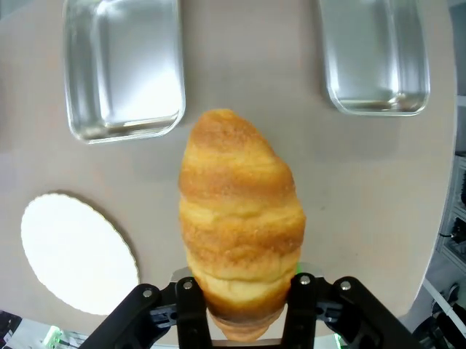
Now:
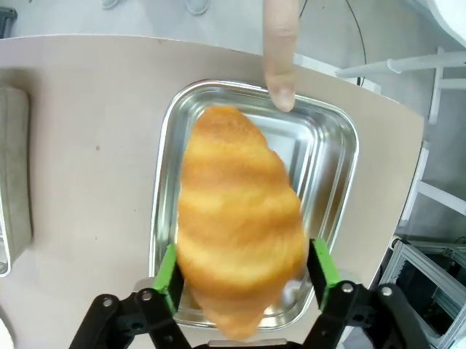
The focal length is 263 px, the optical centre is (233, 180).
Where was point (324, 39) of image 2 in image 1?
out of view
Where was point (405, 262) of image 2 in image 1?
[465, 174]
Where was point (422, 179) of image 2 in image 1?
[458, 94]
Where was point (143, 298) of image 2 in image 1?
on the gripper
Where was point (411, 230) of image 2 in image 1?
[462, 145]
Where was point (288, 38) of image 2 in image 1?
out of view
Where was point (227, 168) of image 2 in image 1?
moved
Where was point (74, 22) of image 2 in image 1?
hidden
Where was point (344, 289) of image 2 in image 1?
on the gripper
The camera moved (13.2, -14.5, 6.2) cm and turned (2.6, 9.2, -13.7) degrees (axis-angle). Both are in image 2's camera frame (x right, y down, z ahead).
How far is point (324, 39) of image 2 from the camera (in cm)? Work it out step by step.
Same point in image 1: out of view, so can't triangulate
Depth by eye ≈ 99.4 cm
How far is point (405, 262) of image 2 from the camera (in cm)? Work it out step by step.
Same point in image 1: (465, 174)
Lens distortion: too large to triangulate
Depth by eye ≈ 116.4 cm
